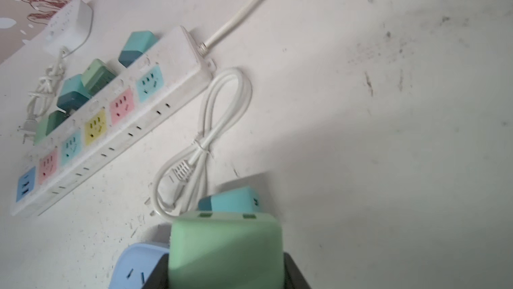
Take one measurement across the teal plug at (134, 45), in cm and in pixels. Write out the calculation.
Physical span ≈ 5.5 cm
Endpoints: (118, 59), (150, 32)
Apparent span = √((150 - 118)² + (59 - 32)²) = 42 px
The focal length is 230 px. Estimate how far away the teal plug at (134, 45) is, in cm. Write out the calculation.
Depth = focal length · physical span / apparent span = 230 · 5.5 / 42 = 30.1 cm
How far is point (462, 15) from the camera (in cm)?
16.8
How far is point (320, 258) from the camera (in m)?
0.156
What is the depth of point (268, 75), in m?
0.224
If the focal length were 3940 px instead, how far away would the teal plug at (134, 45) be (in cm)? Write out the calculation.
Depth = focal length · physical span / apparent span = 3940 · 5.5 / 42 = 516.0 cm
